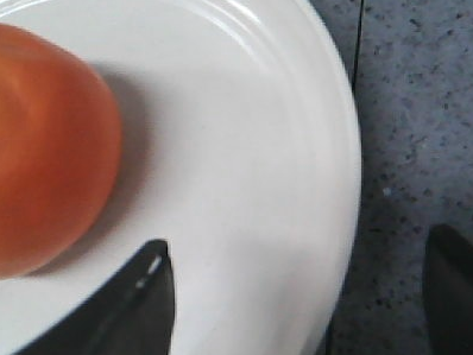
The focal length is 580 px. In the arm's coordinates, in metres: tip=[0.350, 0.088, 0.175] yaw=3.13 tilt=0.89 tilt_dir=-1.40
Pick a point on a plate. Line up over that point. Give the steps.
Plate: pixel (219, 62)
Where the gripper would land: (324, 297)
Error right in the image ≈ -0.033 m
Error up in the image ≈ 0.081 m
Image right, in the arm's axes = (cos(yaw), sin(yaw)) = (cos(3.13), sin(3.13)) = (-1.000, 0.012)
Image up, in the arm's axes = (-sin(yaw), cos(yaw)) = (-0.012, -1.000)
Move = error right × image right + error up × image up = -0.033 × (-1.000, 0.012) + 0.081 × (-0.012, -1.000) = (0.032, -0.081) m
Goal = tip + move = (0.350, 0.088) + (0.032, -0.081) = (0.382, 0.007) m
Length of the move = √(0.032² + (-0.081)²) = 0.087 m
Already lined up (within 0.02 m)? 0.087 ≥ 0.02, so no
